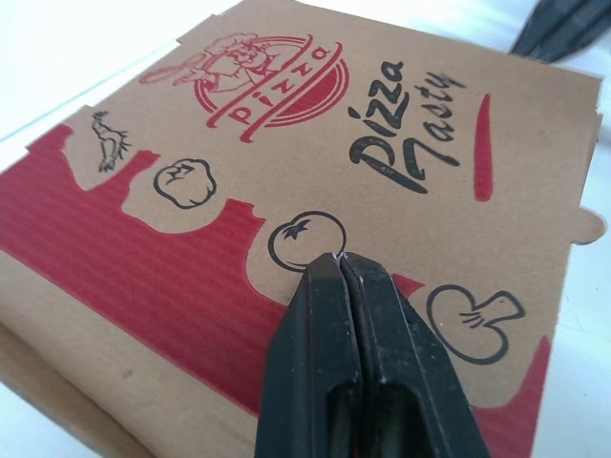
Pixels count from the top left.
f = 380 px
depth of the little tomato drawing near (306, 240)
1: 4.4 inches 2: 7.3 inches 3: 20.1 inches 4: 12.1 inches

1: 4.4 inches

Now determine: the surface at (282, 201) or the surface at (433, 302), which is farther from the camera?
1: the surface at (433, 302) 2: the surface at (282, 201)

2: the surface at (282, 201)

How far into the scene is the surface at (230, 348), counting from the camera?
1: 6.7 inches 2: 3.7 inches

2: 3.7 inches

The little tomato drawing near (306, 240) is how far from the surface at (433, 302)?
1: 0.8 inches 2: 1.5 inches

2: 1.5 inches

The surface at (228, 345) vs the surface at (427, 77): is the first one farther from the camera?
1: No 2: Yes

1: No

From this vantage point, how far off is the surface at (104, 312)?
1: 2.4 inches 2: 3.9 inches

2: 3.9 inches

Please estimate how far the surface at (230, 348) lies from the surface at (282, 201).
1: 1.9 inches 2: 8.9 inches 3: 4.1 inches 4: 0.9 inches

1: 1.9 inches

Is the surface at (435, 111) at less than 11 inches from the camera?
1: No 2: Yes

2: Yes

